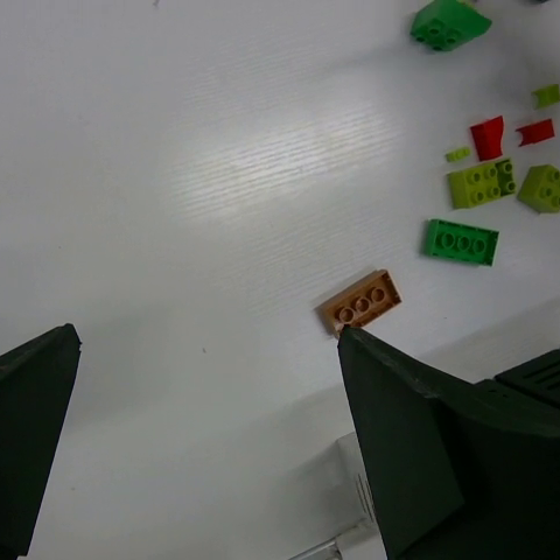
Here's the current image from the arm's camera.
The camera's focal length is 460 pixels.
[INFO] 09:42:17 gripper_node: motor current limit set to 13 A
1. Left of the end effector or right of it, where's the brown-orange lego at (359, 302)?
Right.
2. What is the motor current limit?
13 A
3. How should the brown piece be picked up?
Grip it gently by its two long sides and lift straight up.
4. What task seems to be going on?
A gripper seems to be picking up or sorting toy bricks on a white surface.
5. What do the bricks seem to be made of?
They seem to be made of hard plastic.
